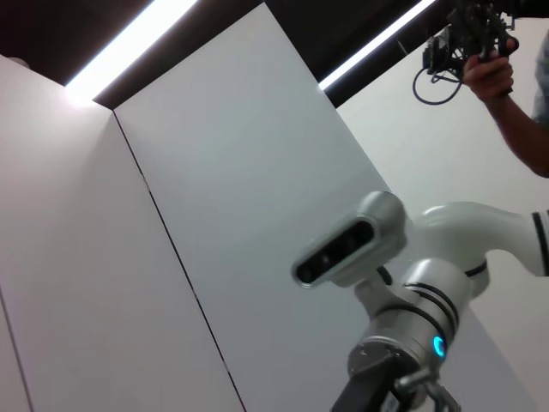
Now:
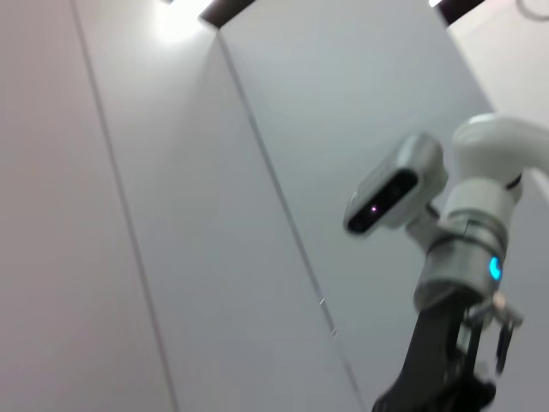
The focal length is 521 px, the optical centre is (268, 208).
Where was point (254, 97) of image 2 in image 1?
[153, 174]
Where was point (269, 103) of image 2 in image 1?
[169, 179]
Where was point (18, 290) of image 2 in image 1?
out of view
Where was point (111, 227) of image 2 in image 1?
out of view
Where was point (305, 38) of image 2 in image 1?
[203, 116]
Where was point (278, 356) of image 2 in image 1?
out of view
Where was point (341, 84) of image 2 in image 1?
[241, 160]
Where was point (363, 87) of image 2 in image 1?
[262, 163]
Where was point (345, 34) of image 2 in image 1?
[241, 113]
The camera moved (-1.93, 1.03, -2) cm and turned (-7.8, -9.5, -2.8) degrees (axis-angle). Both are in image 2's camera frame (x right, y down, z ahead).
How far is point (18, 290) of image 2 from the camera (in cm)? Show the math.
Match in image 1: out of view, so can't triangulate
Depth by eye ≈ 50.1 cm
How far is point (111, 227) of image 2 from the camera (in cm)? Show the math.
Match in image 1: out of view, so can't triangulate
Depth by eye ≈ 65.4 cm
